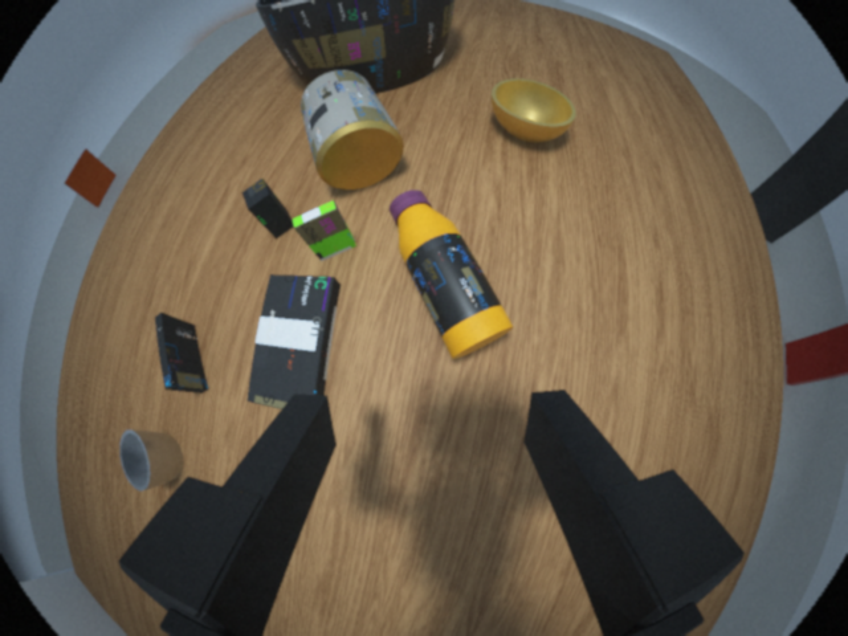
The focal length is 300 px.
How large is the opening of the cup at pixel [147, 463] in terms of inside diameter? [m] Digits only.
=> 0.048
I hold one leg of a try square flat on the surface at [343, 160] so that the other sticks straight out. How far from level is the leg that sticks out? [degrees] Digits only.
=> 0
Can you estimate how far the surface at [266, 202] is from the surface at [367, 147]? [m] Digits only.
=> 0.089
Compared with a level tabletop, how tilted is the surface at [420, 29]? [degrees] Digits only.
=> 83
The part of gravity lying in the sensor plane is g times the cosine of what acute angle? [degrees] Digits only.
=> 75
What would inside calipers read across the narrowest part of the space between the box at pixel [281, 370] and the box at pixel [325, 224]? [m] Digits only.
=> 0.019
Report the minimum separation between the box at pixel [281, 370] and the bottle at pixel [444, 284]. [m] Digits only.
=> 0.051
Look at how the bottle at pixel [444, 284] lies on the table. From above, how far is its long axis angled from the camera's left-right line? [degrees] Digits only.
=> 65
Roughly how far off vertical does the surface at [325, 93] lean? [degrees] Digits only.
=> 77
